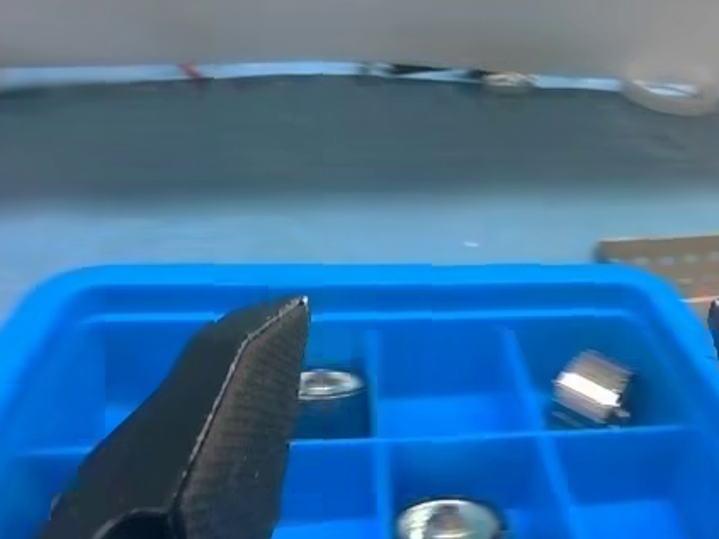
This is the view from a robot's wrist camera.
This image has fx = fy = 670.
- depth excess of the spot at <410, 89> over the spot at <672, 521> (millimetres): 402
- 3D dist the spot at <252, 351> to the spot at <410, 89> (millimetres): 560
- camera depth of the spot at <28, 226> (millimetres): 388
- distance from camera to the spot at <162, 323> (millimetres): 245
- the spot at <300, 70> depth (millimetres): 611
